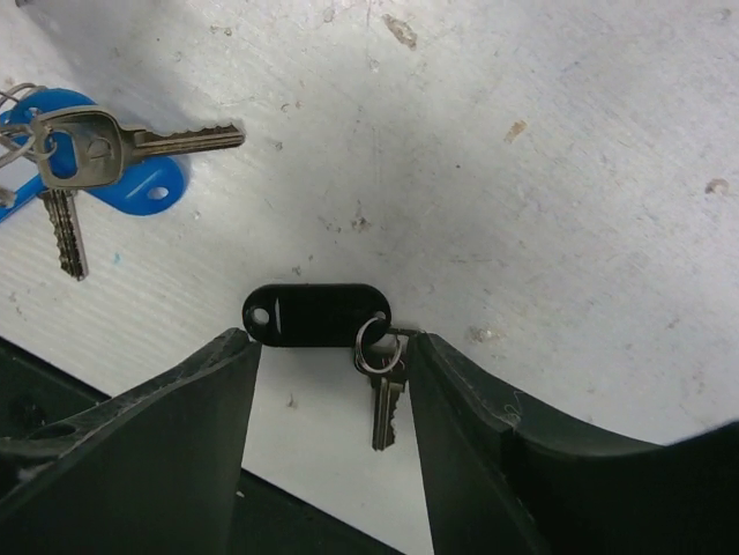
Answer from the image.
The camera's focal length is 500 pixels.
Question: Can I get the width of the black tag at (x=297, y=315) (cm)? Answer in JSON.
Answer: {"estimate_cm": 2}

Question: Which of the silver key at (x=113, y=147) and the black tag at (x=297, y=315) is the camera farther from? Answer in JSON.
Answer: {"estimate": "black tag"}

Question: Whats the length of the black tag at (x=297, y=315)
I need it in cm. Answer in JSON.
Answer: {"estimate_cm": 5}

